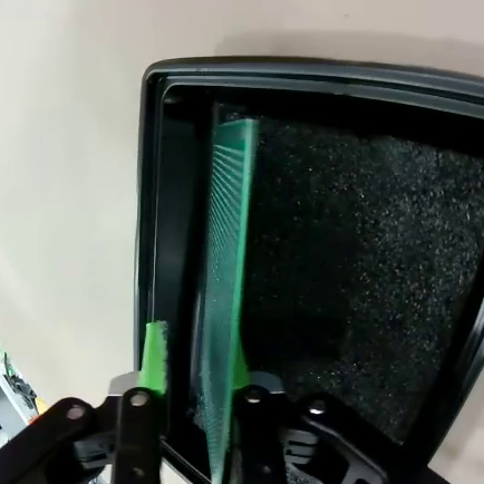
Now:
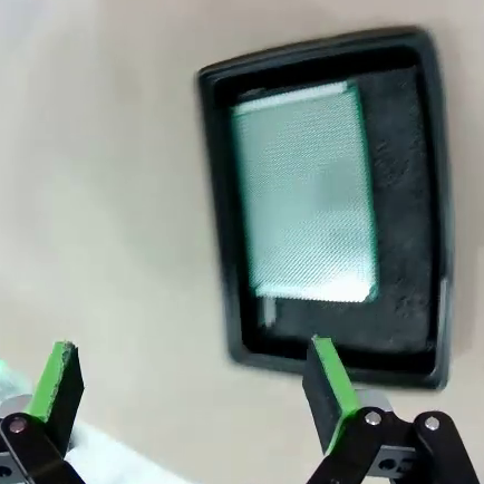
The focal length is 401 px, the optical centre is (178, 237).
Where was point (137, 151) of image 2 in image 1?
[105, 174]
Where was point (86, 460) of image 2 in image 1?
hidden
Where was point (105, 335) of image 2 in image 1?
[78, 364]
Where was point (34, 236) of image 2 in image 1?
[22, 239]
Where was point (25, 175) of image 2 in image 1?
[14, 171]
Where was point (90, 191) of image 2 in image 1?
[64, 208]
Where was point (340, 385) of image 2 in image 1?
on the gripper
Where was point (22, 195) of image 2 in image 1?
[13, 192]
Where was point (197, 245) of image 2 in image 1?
hidden
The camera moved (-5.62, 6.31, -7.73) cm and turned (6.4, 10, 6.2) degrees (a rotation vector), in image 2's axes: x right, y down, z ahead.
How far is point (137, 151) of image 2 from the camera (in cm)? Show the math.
Match in image 1: (105, 174)
Lens distortion: small
Corrected for the turn = (105, 174) rotated by (-6.4, -10, -6.2) degrees = (26, 230)
Shift in x = 26 - 137 = -111 px
Pixels from centre = 26 - 178 = -152 px
Depth = (focal length × move right - pixels from centre × move ahead) / shift = (401 × (-5.62) - (-152) × (-7.73)) / (-111) = (-2253.62 - 1174.96) / (-111) = -3428.58 / (-111) = 30.9 cm
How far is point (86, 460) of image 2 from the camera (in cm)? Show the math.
Match in image 1: hidden, so can't triangulate
Estimated depth ≈ 73.2 cm
